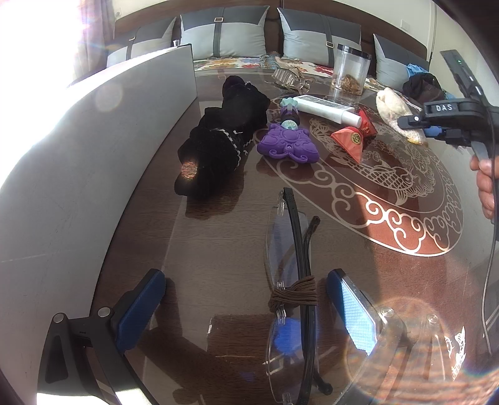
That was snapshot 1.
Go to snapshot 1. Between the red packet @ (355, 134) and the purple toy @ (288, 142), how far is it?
8.3 centimeters

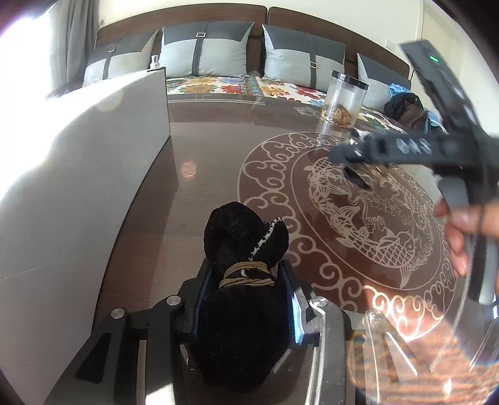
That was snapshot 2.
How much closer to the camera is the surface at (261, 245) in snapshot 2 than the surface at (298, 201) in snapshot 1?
4.8 centimeters

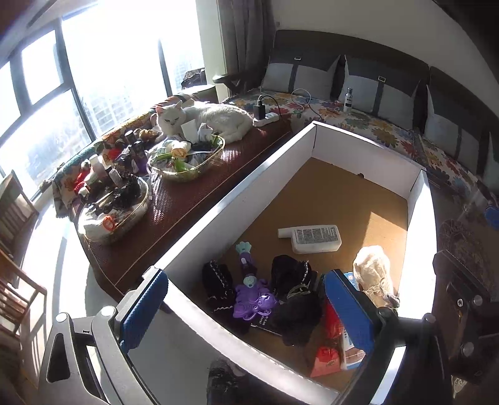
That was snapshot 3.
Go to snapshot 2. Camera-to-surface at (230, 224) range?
9.8 centimeters

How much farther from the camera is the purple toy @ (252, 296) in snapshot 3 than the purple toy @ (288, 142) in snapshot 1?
5.6 centimeters

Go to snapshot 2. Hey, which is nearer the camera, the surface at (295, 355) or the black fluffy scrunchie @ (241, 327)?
The black fluffy scrunchie @ (241, 327)

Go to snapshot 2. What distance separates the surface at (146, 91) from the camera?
14.2 centimeters

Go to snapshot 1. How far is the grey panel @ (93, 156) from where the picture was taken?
9.6 centimeters

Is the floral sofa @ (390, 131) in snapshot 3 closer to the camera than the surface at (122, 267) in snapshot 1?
No

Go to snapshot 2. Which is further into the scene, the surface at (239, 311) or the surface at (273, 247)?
The surface at (273, 247)

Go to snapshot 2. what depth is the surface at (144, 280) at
11.6 centimeters

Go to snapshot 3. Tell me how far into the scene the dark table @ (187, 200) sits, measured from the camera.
51.0 centimeters

